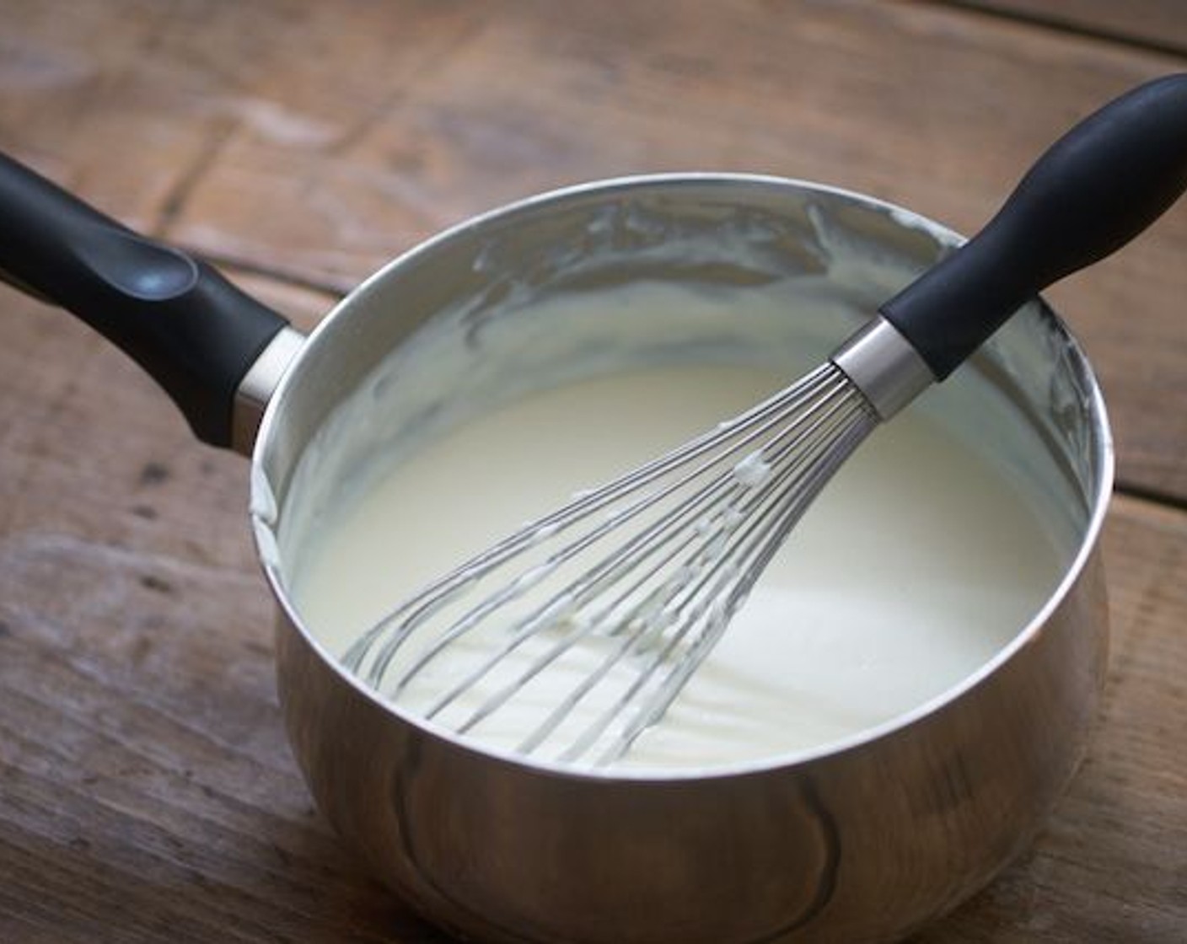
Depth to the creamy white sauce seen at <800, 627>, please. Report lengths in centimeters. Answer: Approximately 64.1cm
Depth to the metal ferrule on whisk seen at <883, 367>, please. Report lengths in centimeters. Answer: Approximately 59.9cm
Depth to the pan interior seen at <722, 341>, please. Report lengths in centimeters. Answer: Approximately 70.1cm
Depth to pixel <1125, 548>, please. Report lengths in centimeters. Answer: Approximately 68.5cm
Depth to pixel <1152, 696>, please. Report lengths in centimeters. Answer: Approximately 66.2cm
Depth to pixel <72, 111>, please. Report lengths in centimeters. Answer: Approximately 80.0cm
